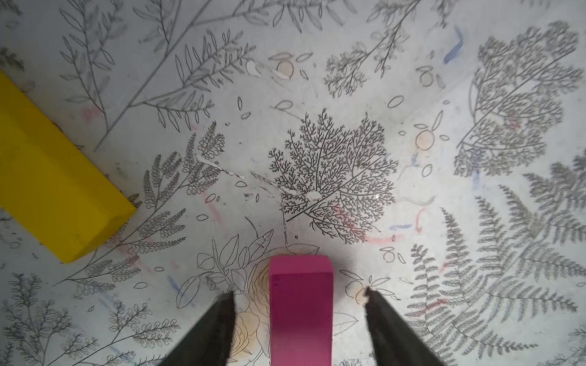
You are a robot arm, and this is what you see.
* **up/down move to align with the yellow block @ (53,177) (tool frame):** 5.5 cm up
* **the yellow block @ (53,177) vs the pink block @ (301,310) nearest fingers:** The pink block
